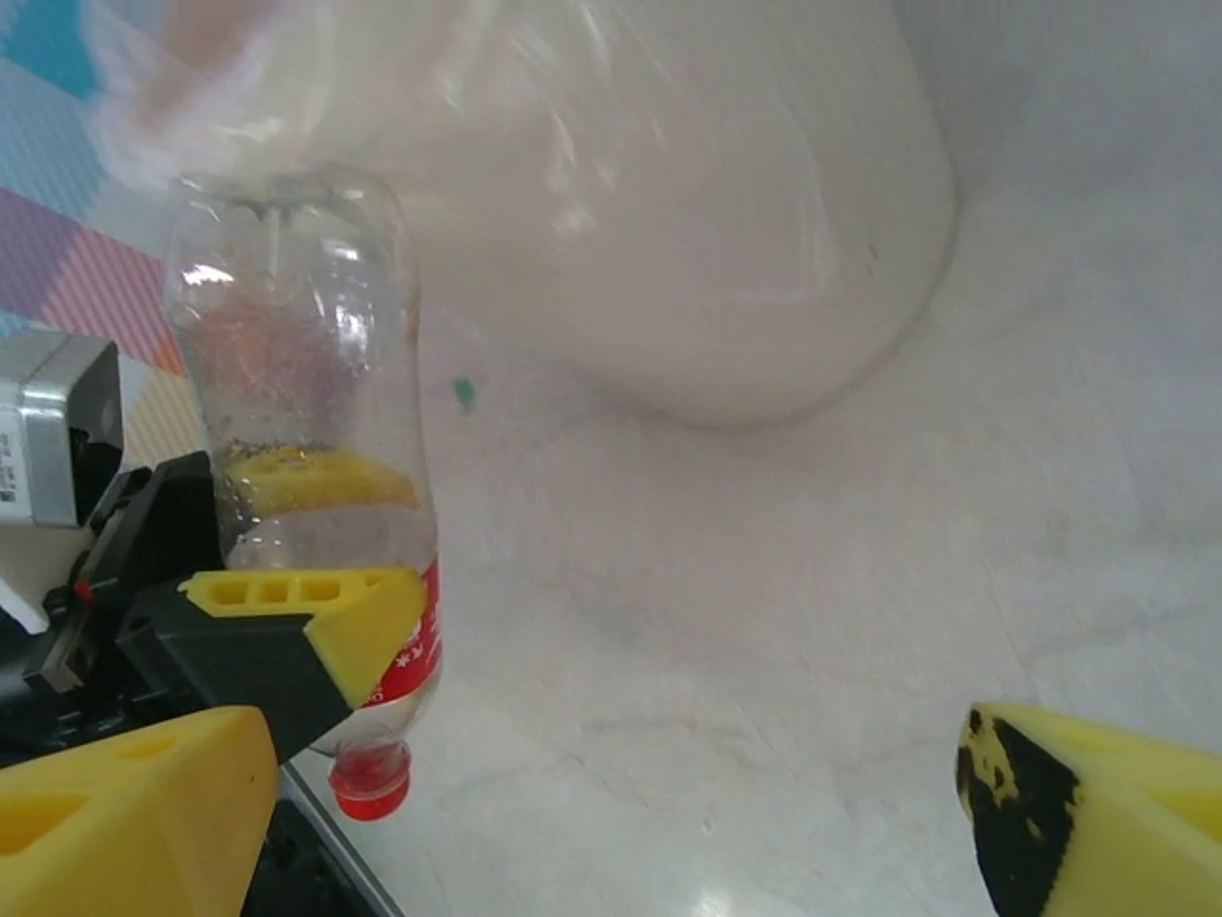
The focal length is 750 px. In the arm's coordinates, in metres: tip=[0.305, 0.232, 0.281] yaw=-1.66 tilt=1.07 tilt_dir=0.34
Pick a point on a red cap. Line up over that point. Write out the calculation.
Red cap: pixel (371, 778)
Where the gripper would land: (1044, 803)
Offset right in the image ≈ -0.203 m
Offset up in the image ≈ 0.009 m
Image right, in the arm's axes = (cos(yaw), sin(yaw)) = (cos(-1.66), sin(-1.66)) = (-0.089, -0.996)
Image up, in the arm's axes = (-sin(yaw), cos(yaw)) = (0.996, -0.089)
Move = offset right * image right + offset up * image up = -0.203 * (-0.089, -0.996) + 0.009 * (0.996, -0.089) = (0.027, 0.201) m
Goal = tip + move = (0.305, 0.232) + (0.027, 0.201) = (0.332, 0.433) m
Length of the move = sqrt(0.027^2 + 0.201^2) = 0.203 m
Lined up already (within 0.02 m)? 0.203 >= 0.02, so no
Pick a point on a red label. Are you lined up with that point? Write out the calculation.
Red label: pixel (417, 660)
Where the gripper would land: (1044, 803)
Offset right in the image ≈ -0.146 m
Offset up in the image ≈ 0.043 m
Image right, in the arm's axes = (cos(yaw), sin(yaw)) = (cos(-1.66), sin(-1.66)) = (-0.089, -0.996)
Image up, in the arm's axes = (-sin(yaw), cos(yaw)) = (0.996, -0.089)
Move = offset right * image right + offset up * image up = -0.146 * (-0.089, -0.996) + 0.043 * (0.996, -0.089) = (0.056, 0.142) m
Goal = tip + move = (0.305, 0.232) + (0.056, 0.142) = (0.361, 0.374) m
Length of the move = sqrt(0.056^2 + 0.142^2) = 0.153 m
Lined up (within 0.02 m)? 0.153 >= 0.02, so no
